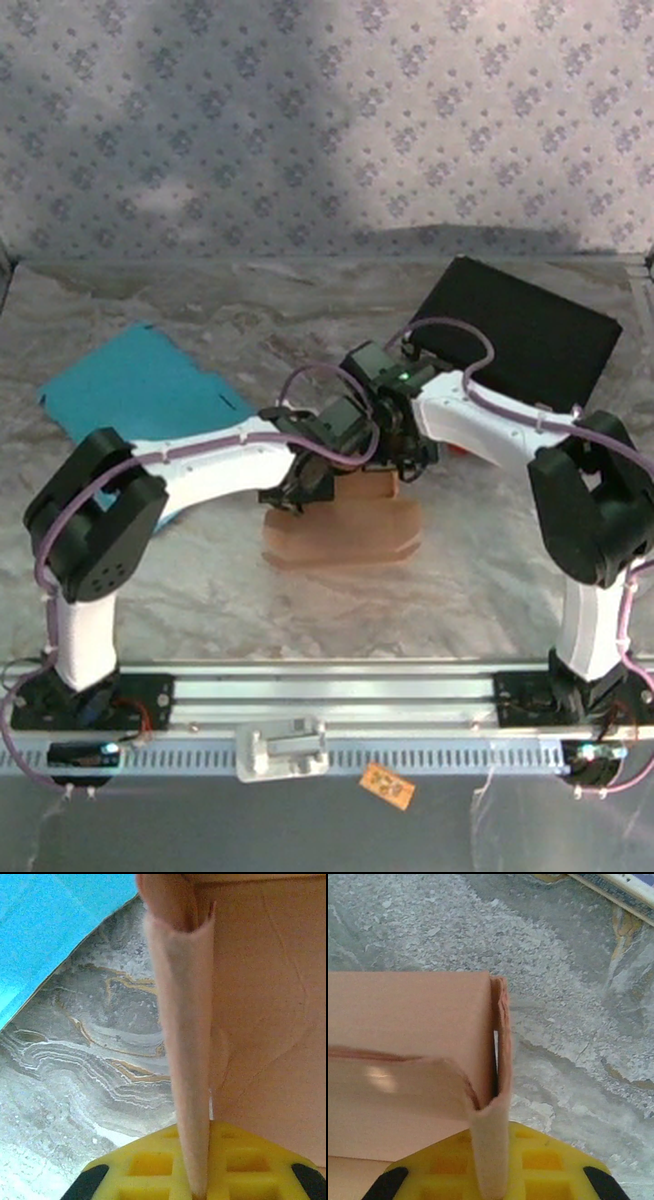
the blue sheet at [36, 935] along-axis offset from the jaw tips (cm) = 4
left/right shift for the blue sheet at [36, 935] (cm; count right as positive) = -6
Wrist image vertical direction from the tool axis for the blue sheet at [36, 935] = up
